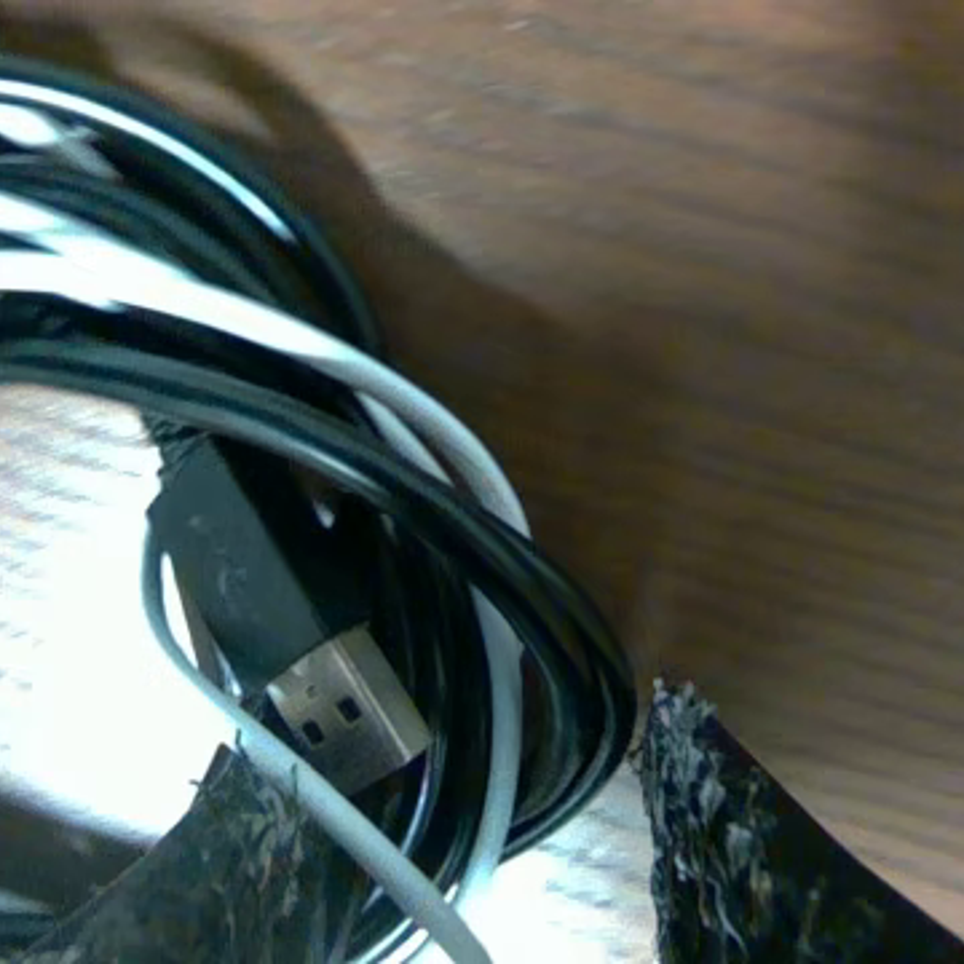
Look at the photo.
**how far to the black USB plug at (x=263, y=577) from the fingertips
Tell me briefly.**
The black USB plug at (x=263, y=577) lies roughly 3.4 cm from the fingertips.

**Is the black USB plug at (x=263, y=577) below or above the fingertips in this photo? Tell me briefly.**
The black USB plug at (x=263, y=577) appears above the fingertips in the photo.

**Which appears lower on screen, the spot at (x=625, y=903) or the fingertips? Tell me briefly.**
The spot at (x=625, y=903) is lower in the image.

